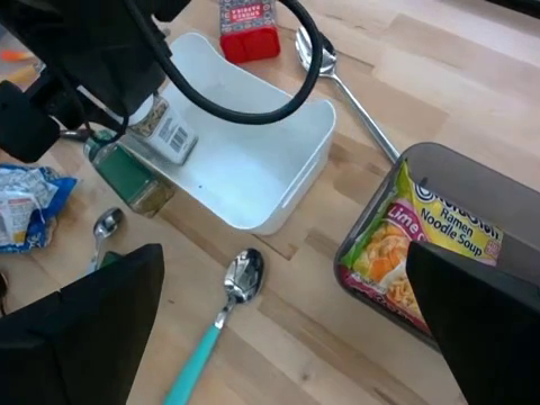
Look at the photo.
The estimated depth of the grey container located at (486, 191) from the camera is 10.9 in.
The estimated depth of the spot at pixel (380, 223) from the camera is 11.3 in.
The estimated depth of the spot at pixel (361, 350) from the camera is 13.3 in.
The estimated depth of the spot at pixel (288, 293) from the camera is 14.3 in.
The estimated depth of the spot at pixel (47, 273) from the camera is 16.5 in.
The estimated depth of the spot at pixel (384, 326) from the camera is 13.3 in.
